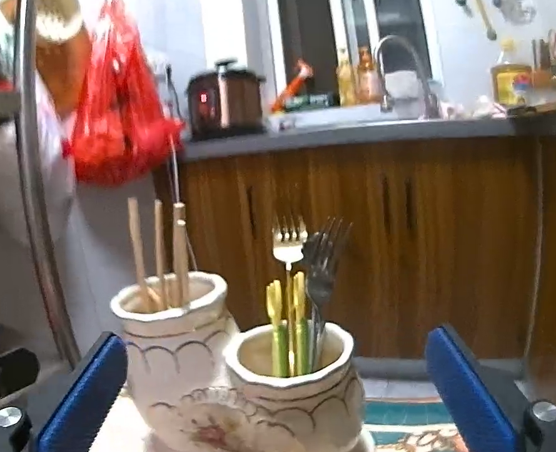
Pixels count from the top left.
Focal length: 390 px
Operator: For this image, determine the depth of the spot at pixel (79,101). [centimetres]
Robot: 95.9 cm
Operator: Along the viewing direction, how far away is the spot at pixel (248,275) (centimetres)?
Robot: 124.5 cm
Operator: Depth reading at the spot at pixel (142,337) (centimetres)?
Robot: 22.9 cm
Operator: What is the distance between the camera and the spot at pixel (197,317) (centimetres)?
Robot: 23.2 cm
